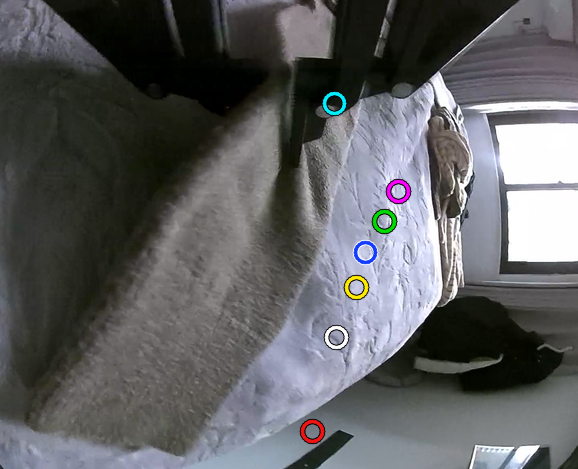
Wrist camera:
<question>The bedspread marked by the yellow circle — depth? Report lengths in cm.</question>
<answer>Roughly 22.0 centimetres.</answer>
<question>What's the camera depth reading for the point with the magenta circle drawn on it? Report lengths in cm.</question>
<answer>About 31.4 centimetres.</answer>
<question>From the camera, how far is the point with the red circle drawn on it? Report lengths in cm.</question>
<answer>Close to 86.9 centimetres.</answer>
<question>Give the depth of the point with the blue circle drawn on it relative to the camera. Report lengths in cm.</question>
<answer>The depth is 23.4 centimetres.</answer>
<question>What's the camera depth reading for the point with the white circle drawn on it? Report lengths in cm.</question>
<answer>20.0 centimetres, roughly.</answer>
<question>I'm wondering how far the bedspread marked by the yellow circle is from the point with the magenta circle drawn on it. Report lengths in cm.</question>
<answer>They're about 16.8 centimetres apart.</answer>
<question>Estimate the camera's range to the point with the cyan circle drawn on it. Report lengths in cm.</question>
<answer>7.4 centimetres from the camera.</answer>
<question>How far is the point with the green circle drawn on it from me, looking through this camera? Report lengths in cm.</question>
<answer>I'd say 27.1 centimetres.</answer>
